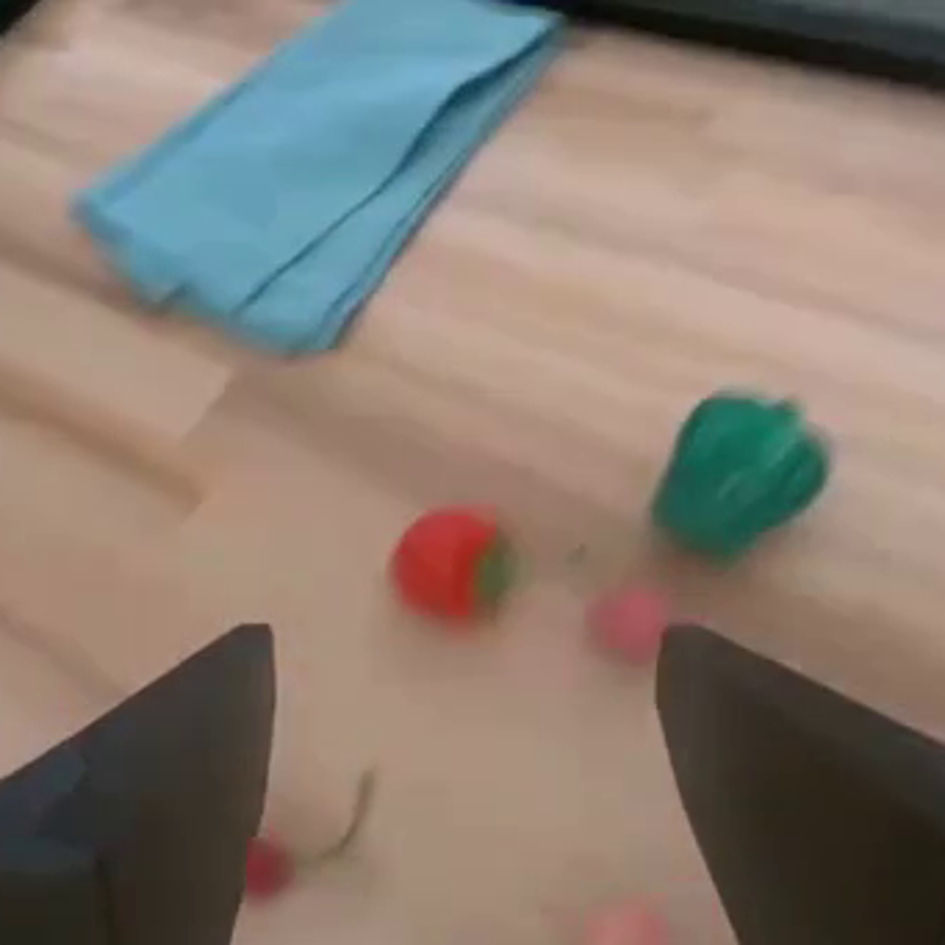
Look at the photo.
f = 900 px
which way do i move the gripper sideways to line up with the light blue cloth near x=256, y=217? Left
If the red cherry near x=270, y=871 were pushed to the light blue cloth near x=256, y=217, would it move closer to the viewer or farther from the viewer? Farther
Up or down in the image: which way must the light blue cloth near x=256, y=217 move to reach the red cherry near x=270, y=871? Down
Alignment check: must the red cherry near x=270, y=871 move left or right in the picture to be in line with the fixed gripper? Right
